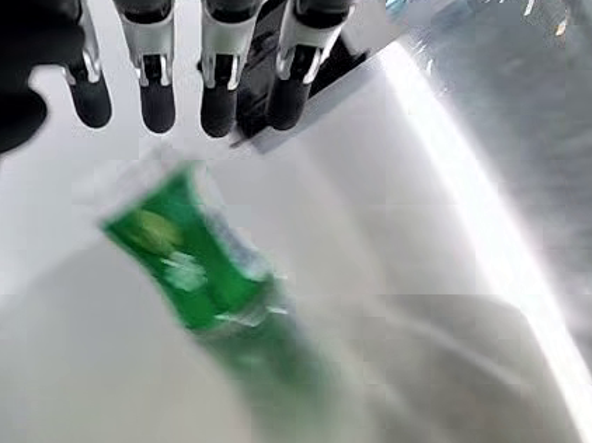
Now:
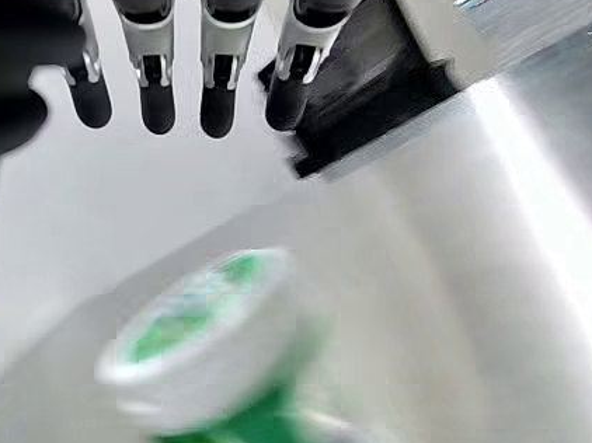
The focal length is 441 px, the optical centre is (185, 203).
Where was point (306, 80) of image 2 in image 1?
on the gripper
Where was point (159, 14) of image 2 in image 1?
on the gripper
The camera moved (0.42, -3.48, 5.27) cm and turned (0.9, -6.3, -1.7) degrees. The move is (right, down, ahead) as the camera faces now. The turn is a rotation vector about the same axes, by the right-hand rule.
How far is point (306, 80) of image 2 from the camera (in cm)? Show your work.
Match in image 1: it moves with the camera, so can't triangulate
Estimated depth ~ 17.5 cm
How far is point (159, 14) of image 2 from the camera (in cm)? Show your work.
Match in image 1: it moves with the camera, so can't triangulate
Estimated depth ~ 14.7 cm
